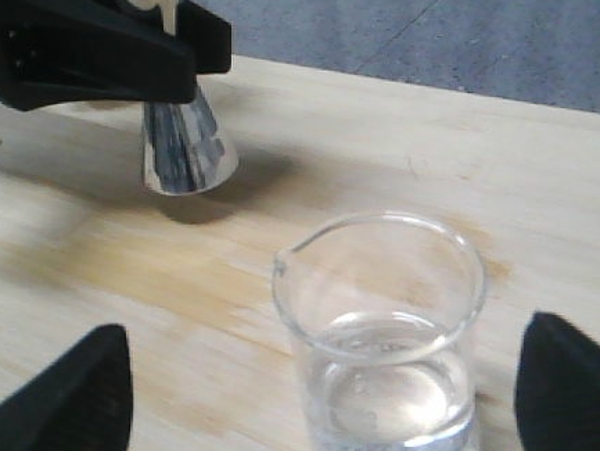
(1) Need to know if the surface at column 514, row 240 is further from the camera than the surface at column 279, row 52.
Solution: no
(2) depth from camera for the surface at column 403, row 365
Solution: 15.5 centimeters
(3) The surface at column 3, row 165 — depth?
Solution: 34.0 centimeters
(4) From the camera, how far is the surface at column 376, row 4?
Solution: 50.5 centimeters
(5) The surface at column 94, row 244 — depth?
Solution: 27.9 centimeters
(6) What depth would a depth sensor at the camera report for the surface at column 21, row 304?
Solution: 25.6 centimeters
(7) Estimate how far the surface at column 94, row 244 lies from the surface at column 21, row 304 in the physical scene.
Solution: 3.6 centimeters
